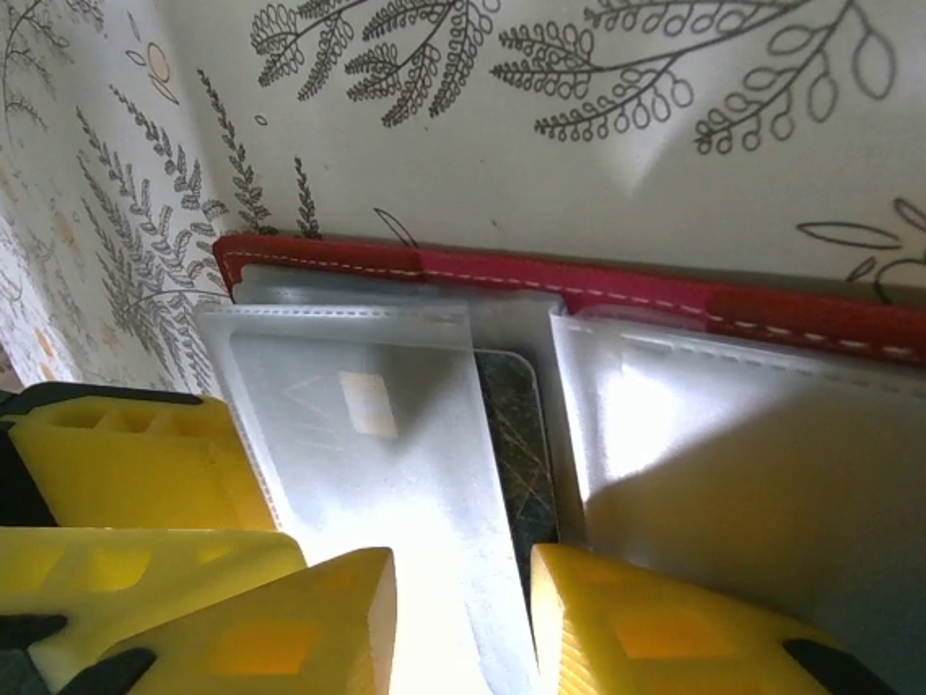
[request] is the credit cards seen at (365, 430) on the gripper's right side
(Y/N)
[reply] N
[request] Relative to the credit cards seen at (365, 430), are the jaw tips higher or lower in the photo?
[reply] lower
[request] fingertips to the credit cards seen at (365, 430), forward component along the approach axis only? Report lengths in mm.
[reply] 16 millimeters
